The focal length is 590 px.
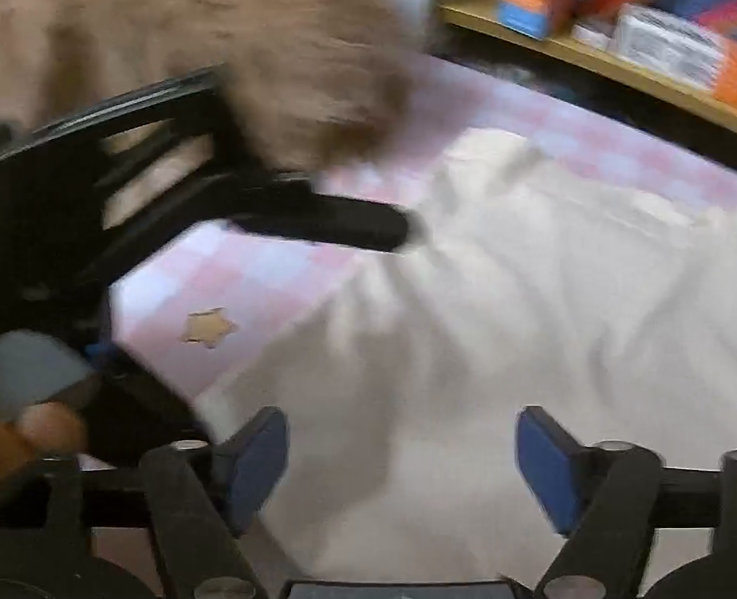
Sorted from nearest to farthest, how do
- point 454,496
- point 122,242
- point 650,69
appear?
point 122,242, point 454,496, point 650,69

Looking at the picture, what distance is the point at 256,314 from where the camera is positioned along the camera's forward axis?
0.953 ft

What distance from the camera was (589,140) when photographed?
0.404 meters

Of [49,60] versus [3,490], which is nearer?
[3,490]

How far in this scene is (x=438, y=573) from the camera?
0.677ft

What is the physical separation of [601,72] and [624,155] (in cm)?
9.3

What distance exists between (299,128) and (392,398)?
0.187 m

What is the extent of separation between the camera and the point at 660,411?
9.97 inches

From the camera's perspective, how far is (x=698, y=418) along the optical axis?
25.0 cm

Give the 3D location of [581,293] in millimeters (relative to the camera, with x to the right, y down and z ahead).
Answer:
(113, -3, 303)

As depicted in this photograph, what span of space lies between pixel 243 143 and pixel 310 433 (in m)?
0.138

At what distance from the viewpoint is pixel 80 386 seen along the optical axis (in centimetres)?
16.0

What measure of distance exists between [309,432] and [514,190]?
20.4 centimetres

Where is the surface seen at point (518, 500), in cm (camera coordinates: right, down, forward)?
(6.0, 8.2, 22.7)

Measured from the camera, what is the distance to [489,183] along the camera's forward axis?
36.3 cm

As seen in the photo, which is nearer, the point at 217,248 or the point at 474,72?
the point at 217,248

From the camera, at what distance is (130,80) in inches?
12.43
